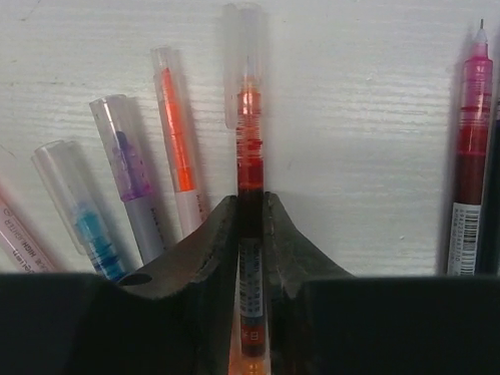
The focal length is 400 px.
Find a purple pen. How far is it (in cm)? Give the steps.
Location: (110, 110)
Opposite edges: (116, 183), (145, 173)
Size in the image = √((145 - 116)² + (183 - 173)²) = 31 px
Actual size ≈ 1.1 cm
Distance from the camera = focal length × actual size / size in the image = 400 × 1.1 / 31 = 14.2 cm
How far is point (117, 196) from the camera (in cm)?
15.2
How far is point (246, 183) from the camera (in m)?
0.141
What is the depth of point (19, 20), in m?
0.150
